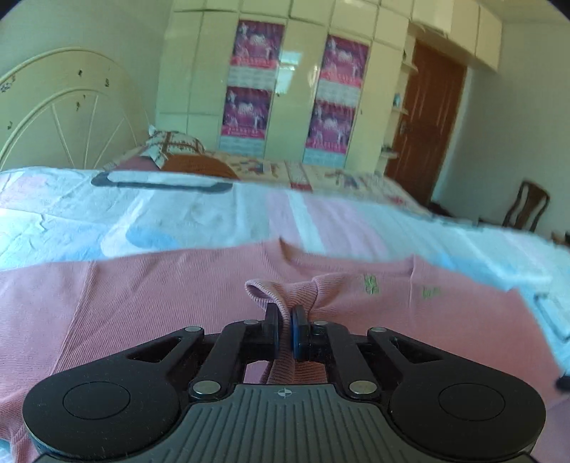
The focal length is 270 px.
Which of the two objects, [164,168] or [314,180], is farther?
[314,180]

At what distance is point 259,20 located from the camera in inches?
62.31

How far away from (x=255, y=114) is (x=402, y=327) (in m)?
2.23

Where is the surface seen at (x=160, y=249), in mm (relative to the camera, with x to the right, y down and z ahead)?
(-128, 2, 252)

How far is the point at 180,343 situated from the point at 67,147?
4.206 ft

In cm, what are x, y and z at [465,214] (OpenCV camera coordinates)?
(214.7, -40.3, 269.3)

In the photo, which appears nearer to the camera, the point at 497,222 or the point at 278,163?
the point at 278,163

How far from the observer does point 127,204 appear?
0.32 metres

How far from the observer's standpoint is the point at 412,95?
2462mm

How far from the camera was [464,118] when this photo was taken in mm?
2570

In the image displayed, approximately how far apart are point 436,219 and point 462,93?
3349 mm

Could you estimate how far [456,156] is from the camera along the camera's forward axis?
2803 mm

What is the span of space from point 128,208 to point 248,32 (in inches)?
85.15

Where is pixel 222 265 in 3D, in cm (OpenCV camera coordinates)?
(-6.0, 1.7, 24.7)

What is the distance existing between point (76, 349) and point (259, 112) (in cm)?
227.2

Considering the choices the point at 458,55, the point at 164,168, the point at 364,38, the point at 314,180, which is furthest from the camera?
the point at 458,55

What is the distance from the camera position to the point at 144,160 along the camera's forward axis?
1224 millimetres

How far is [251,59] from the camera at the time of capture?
1.79 m

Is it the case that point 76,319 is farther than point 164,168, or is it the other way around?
point 164,168

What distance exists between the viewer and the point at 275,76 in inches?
74.68

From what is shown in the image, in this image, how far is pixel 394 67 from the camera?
6.247 ft

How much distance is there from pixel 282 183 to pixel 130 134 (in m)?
1.10

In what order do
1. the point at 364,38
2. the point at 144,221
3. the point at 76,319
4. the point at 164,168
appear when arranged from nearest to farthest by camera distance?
the point at 76,319
the point at 144,221
the point at 164,168
the point at 364,38
